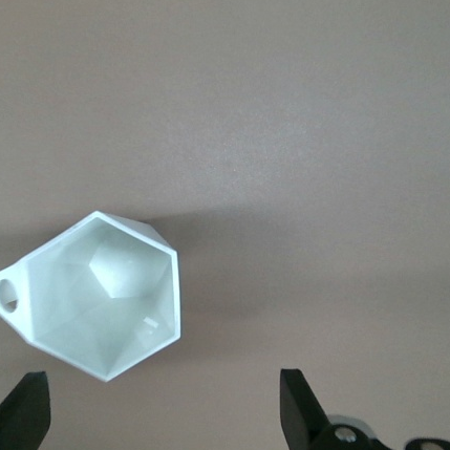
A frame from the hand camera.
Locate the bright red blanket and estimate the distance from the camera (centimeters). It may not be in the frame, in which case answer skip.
skip
